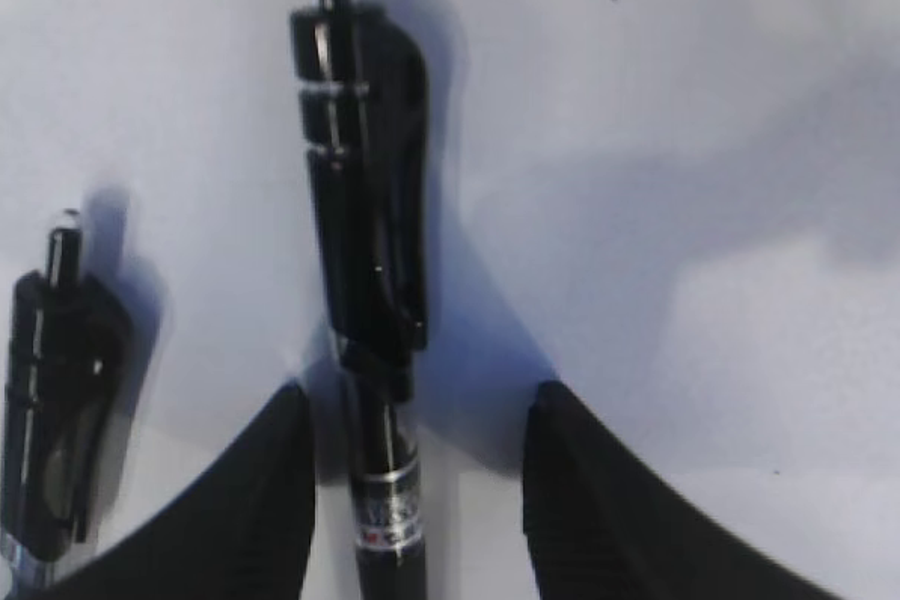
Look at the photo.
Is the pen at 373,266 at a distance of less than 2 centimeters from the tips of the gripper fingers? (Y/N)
N
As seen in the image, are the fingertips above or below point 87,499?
above
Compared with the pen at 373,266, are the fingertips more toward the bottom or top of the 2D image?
bottom
